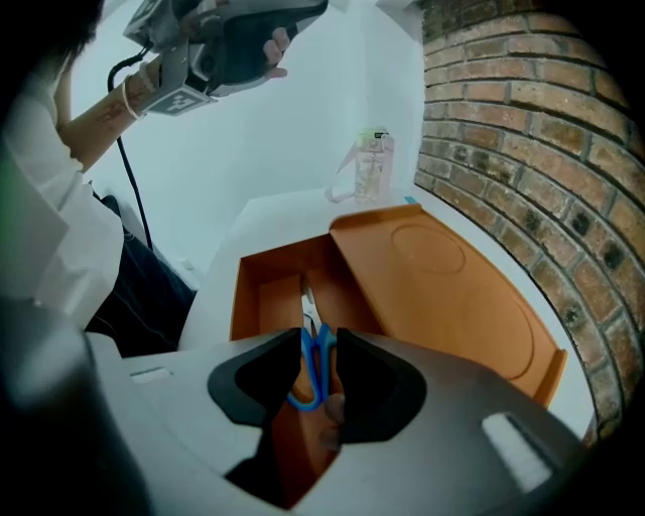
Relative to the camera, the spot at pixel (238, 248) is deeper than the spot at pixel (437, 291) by 17 cm.
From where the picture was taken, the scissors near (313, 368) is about 12 cm away.
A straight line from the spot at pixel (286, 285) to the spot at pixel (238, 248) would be 15 cm long.
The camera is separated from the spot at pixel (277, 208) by 40 cm.
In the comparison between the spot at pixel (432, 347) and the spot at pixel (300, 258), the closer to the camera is the spot at pixel (432, 347).
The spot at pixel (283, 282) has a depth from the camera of 20 cm.
